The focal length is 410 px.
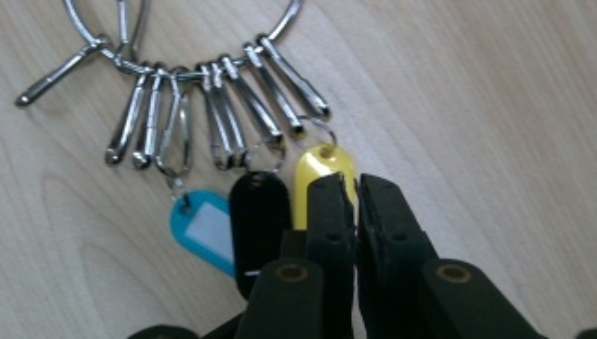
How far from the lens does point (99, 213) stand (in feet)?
0.480

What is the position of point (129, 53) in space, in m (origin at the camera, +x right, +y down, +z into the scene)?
(-0.060, -0.042, 0.148)

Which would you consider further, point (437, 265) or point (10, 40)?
point (10, 40)

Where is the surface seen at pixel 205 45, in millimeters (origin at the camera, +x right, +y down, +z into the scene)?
(-34, -45, 150)

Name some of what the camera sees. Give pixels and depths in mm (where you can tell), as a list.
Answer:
- yellow tag [322, 164]: 143 mm
- blue tag [201, 230]: 144 mm
- black tag [259, 218]: 141 mm
- big key ring [192, 15]

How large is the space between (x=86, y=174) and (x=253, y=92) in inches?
2.61

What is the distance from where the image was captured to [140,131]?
0.147 metres

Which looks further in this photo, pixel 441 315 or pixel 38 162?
pixel 38 162

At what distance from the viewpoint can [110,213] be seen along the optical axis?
0.146 metres

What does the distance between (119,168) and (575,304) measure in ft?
0.586

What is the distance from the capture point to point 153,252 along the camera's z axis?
5.76 inches

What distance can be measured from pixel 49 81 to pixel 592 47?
0.659ft

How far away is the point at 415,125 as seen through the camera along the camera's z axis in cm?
15.0

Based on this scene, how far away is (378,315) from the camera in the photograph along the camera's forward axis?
7.8 centimetres

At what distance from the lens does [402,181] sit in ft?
0.490

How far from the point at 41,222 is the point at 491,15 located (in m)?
0.181

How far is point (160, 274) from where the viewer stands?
0.146m

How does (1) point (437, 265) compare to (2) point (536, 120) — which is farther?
(2) point (536, 120)
